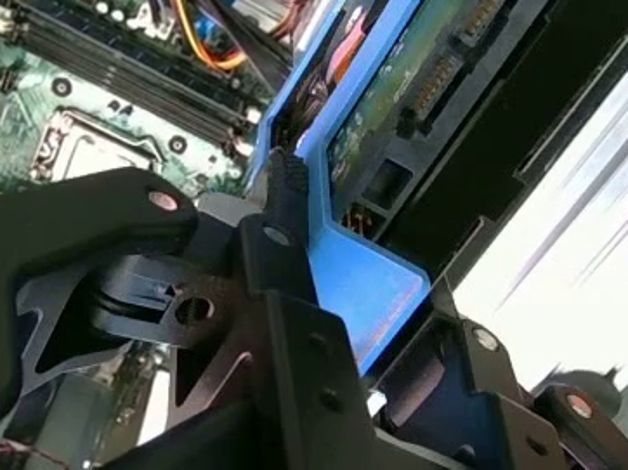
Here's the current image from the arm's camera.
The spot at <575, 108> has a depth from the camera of 138 mm.
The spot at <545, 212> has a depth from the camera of 472 mm.
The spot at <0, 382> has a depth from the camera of 67 mm.
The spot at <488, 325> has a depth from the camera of 513 mm.
